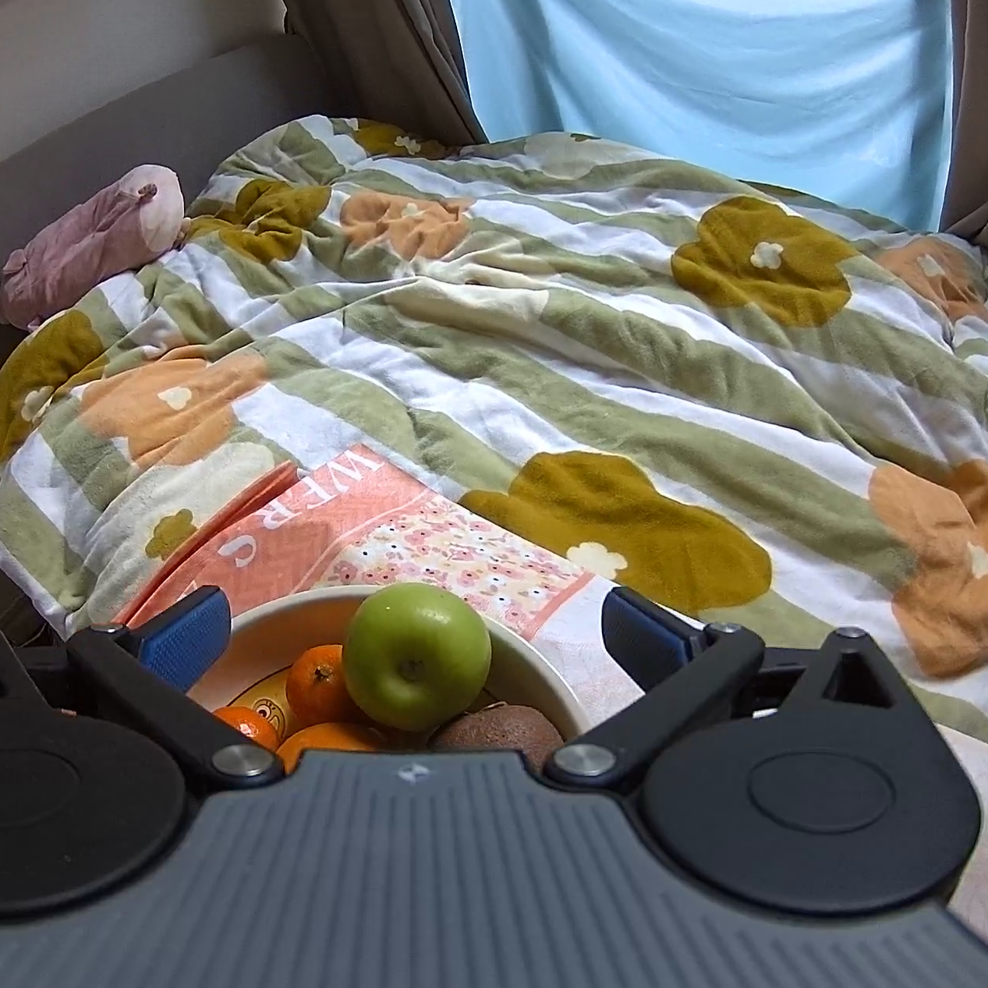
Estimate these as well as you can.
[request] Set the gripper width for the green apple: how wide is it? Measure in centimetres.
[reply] About 5.0cm.
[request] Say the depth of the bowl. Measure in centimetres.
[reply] About 24.4cm.
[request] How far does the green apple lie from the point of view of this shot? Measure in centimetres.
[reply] About 18.3cm.
